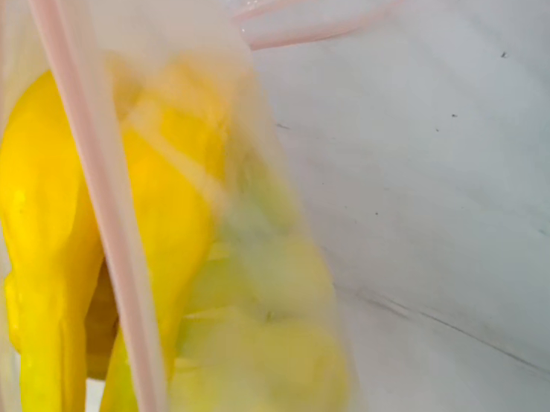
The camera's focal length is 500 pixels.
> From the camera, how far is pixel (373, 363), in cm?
It's about 27.7cm away.
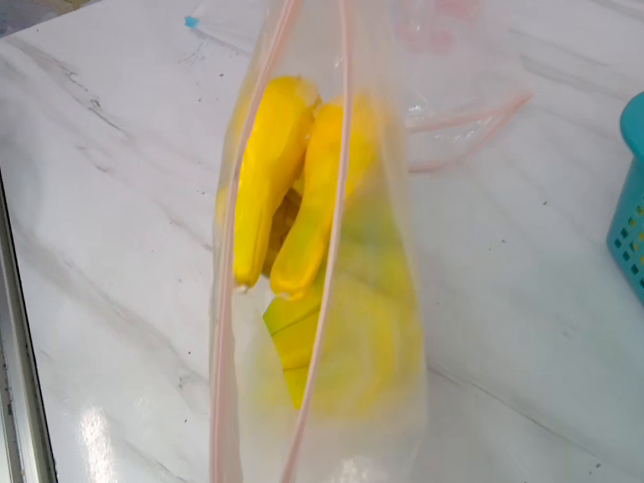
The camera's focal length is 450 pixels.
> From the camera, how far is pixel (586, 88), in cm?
It's about 46.6cm away.
